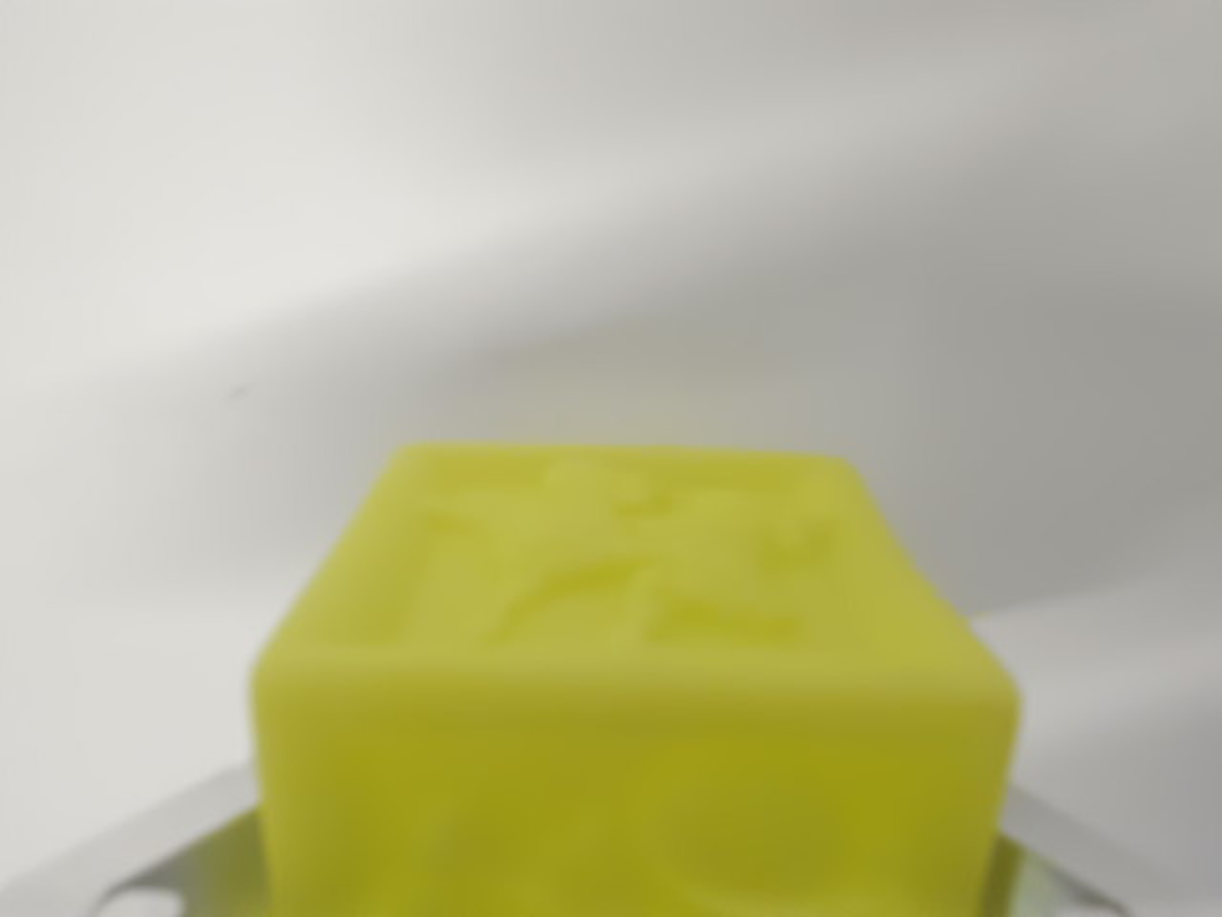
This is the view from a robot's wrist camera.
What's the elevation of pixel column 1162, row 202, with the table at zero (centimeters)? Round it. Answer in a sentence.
It's 0 cm up.
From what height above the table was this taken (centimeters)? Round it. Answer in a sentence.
The camera is at 15 cm.
